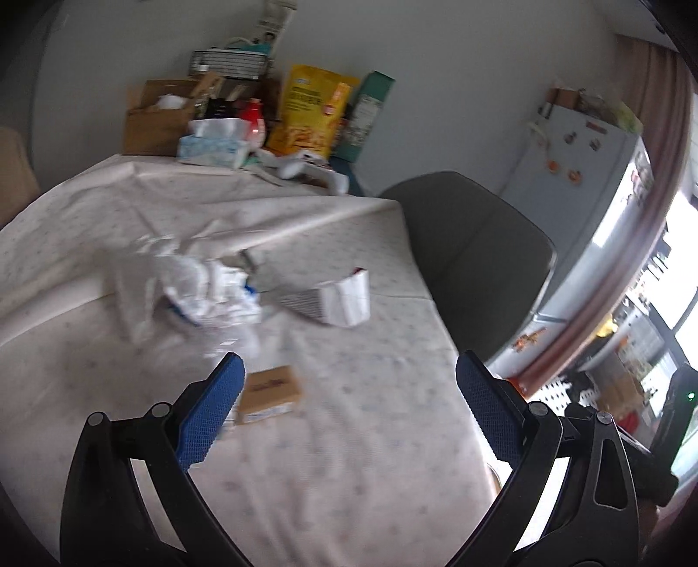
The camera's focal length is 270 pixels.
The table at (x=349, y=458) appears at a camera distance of 6.5 inches.
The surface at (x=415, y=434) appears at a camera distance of 7.8 inches.
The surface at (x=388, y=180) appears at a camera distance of 40.9 inches.
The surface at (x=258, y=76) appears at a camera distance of 24.7 inches.
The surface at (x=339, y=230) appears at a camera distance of 17.0 inches.
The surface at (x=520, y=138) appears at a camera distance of 36.3 inches.
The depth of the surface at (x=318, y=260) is 13.6 inches.
